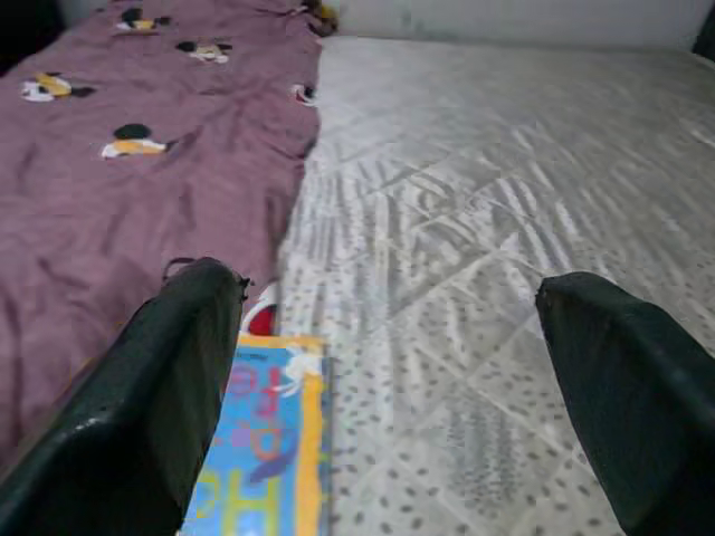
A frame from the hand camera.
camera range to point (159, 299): 7.5 cm.
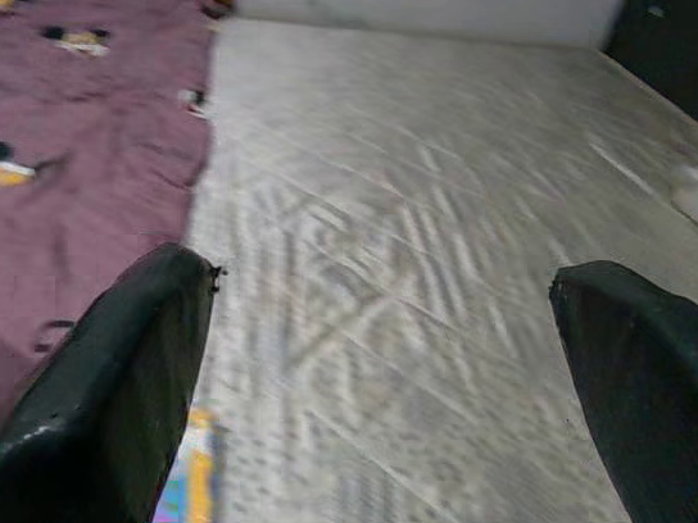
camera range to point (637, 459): 7.8 cm.
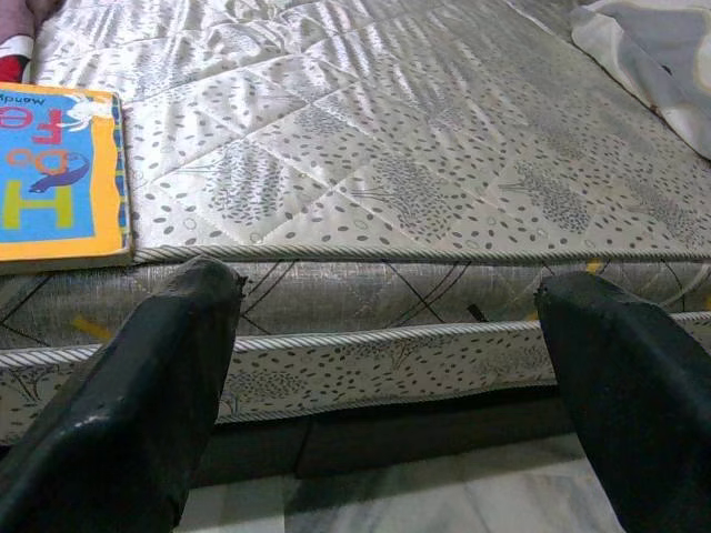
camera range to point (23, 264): 26.7 cm.
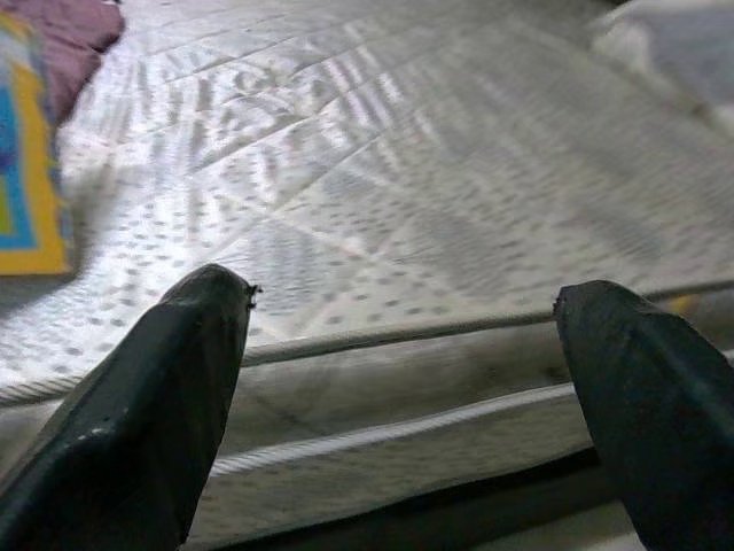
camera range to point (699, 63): 66.2 cm.
